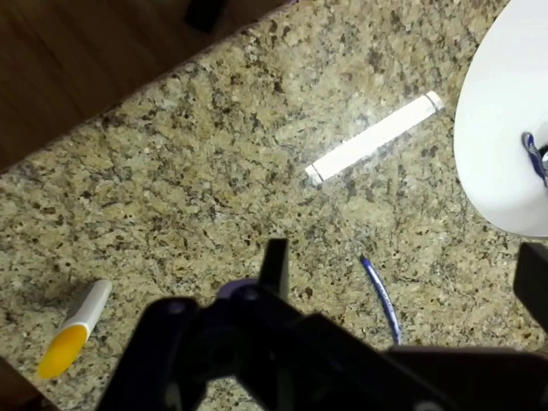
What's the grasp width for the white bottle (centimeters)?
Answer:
2.5 centimetres wide.
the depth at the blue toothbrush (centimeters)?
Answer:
51.5 centimetres from the camera.
